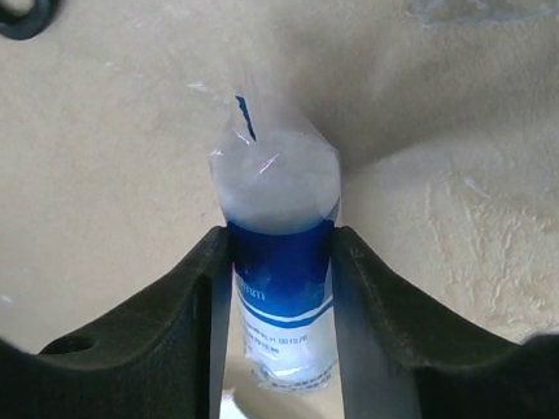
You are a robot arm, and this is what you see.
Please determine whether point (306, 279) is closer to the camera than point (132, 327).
No
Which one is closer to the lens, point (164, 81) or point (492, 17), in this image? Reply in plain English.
Point (492, 17) is the nearer one.
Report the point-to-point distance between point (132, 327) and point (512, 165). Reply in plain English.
approx 10.7 cm
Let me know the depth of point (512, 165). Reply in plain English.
Approximately 14.6 cm.
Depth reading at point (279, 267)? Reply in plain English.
13.8 cm from the camera.
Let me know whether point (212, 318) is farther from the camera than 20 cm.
No
